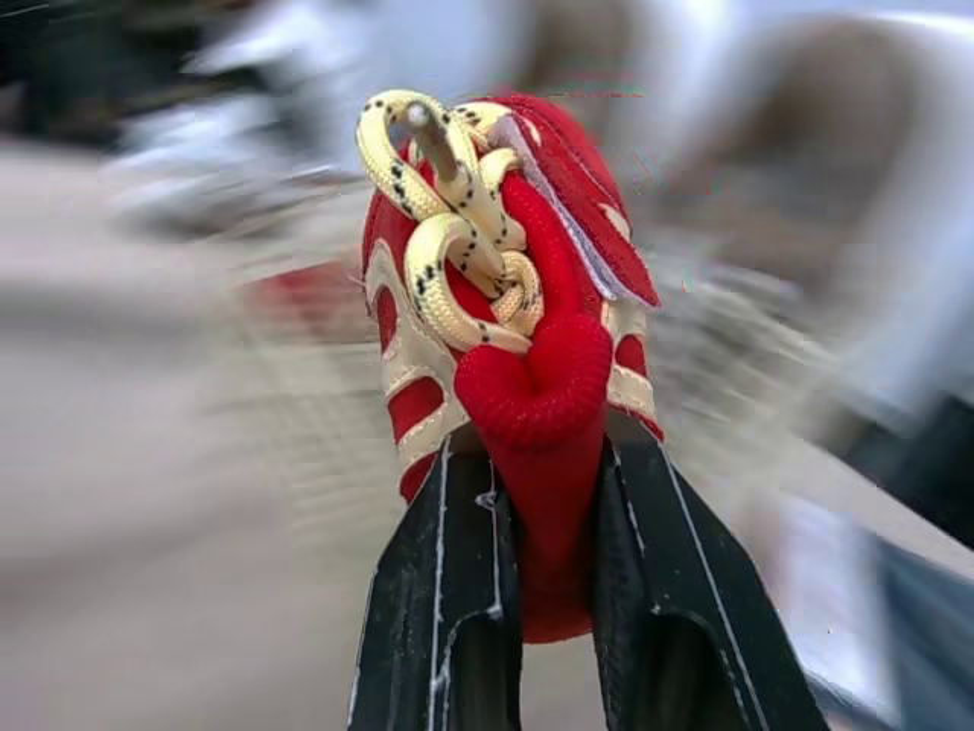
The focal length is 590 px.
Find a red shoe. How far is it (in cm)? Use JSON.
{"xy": [536, 404], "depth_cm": 6.6}
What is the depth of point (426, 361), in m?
0.10
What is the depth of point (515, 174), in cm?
9.5
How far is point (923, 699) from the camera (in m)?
0.32
